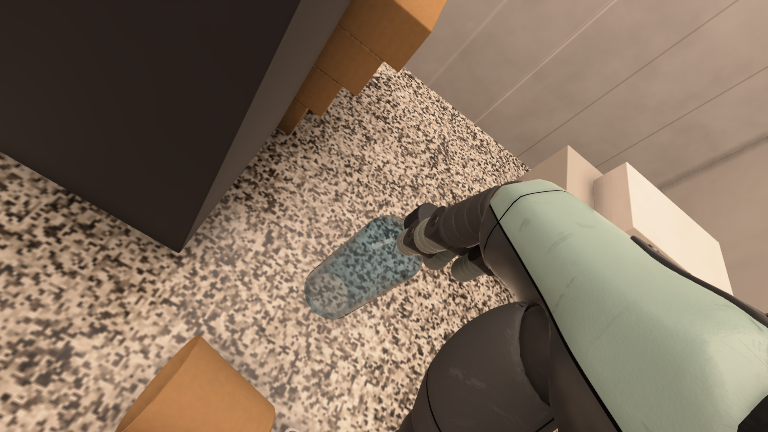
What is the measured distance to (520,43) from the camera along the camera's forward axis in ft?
5.929

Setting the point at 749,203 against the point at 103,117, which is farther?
the point at 749,203

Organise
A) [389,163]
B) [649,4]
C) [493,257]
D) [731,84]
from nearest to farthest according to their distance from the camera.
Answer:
[493,257], [389,163], [649,4], [731,84]

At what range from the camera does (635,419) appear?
6.6 centimetres

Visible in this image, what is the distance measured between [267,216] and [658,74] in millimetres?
1846

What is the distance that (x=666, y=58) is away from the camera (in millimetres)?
1685

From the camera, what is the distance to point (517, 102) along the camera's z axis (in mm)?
2005

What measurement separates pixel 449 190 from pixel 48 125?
1.729 feet

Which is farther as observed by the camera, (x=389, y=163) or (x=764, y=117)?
(x=764, y=117)

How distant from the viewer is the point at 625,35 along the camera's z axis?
166.8 cm

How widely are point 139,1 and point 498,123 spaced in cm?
204.3

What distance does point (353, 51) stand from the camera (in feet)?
1.500

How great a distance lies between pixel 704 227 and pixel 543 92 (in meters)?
0.878

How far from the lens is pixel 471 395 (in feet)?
0.313

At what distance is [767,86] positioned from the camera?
1652 mm

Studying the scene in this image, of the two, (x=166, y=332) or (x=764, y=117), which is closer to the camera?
(x=166, y=332)

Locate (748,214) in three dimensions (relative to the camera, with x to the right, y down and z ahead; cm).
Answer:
(141.5, -0.6, 166.2)

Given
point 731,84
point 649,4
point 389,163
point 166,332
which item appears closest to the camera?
point 166,332

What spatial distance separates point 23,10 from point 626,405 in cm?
34.9

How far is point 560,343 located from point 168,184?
33.8 centimetres

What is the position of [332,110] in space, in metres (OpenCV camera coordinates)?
(-0.077, -0.159, 0.643)

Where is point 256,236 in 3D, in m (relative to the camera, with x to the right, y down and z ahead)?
(-0.145, 0.023, 0.486)

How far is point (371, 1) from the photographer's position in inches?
16.25
